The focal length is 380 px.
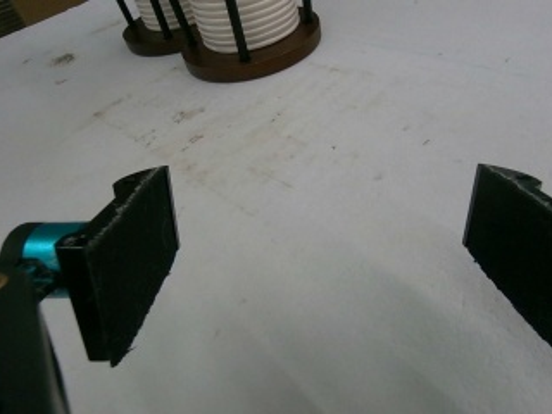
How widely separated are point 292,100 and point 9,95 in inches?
10.46

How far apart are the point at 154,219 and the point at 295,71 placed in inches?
7.32

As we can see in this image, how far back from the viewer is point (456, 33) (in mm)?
242

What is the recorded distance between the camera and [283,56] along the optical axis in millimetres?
252

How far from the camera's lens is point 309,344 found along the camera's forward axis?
0.123m

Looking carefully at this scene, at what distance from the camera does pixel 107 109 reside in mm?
274

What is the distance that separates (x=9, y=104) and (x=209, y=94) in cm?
18.8

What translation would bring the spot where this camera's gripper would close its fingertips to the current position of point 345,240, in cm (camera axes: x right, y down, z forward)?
(1.4, 0.7, 3.6)

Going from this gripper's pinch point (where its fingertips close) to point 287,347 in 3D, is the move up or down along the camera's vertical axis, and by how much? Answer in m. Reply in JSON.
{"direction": "down", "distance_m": 0.040}

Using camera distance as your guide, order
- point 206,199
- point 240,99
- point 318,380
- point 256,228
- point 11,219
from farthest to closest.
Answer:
point 240,99 > point 11,219 > point 206,199 > point 256,228 > point 318,380

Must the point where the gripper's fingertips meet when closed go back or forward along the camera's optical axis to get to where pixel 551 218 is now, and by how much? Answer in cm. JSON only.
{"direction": "back", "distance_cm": 4.2}

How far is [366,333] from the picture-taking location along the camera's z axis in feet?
0.397

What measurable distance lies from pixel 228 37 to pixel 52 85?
0.175m

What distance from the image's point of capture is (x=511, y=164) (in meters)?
0.156

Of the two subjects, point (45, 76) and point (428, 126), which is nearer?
point (428, 126)

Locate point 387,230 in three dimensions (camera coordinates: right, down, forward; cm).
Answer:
(4.4, 0.9, 14.7)

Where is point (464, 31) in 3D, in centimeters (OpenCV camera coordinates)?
(12.5, -11.6, 24.2)

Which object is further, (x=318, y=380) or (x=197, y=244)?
(x=197, y=244)

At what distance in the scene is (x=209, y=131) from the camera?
22.3 centimetres

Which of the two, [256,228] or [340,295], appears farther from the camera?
[256,228]

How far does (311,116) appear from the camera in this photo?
0.695 ft

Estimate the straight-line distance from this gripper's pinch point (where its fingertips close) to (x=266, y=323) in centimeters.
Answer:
4.3

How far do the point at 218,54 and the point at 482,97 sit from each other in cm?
17.7

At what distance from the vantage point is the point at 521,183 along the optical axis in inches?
3.21

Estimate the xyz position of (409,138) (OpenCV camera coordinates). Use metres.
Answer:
(0.065, -0.033, 0.181)

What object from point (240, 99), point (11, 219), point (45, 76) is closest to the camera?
point (11, 219)

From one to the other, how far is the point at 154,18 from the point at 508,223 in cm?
32.7
